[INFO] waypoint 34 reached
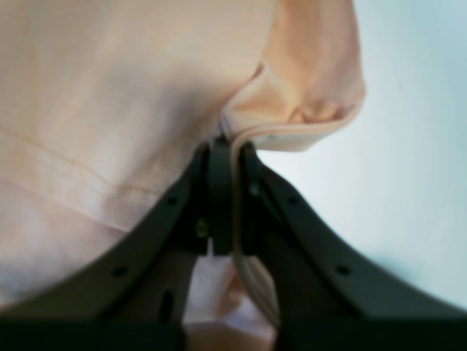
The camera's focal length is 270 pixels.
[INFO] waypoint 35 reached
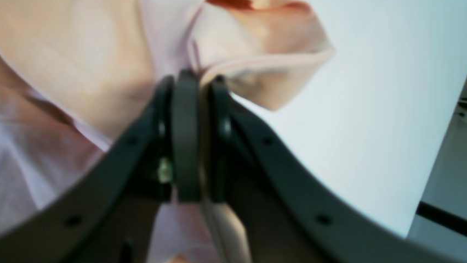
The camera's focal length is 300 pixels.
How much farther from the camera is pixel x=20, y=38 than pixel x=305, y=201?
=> 0.081 metres.
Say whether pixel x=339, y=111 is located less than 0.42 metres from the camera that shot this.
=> Yes.
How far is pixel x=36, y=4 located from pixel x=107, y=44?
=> 0.046 metres.
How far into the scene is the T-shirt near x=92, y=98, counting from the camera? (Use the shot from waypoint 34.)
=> 0.135 metres.
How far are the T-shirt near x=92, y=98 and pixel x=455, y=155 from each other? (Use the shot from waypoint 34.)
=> 0.212 metres.
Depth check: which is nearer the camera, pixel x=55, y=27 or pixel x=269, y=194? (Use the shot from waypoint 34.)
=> Pixel x=269, y=194.
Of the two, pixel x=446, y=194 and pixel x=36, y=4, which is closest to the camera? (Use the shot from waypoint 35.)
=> Pixel x=36, y=4.
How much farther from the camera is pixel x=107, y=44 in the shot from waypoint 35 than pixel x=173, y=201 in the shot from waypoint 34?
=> 0.069 metres.
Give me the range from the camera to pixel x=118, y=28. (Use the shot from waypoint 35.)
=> 0.154 metres.
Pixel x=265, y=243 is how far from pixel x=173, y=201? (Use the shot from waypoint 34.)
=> 0.033 metres.
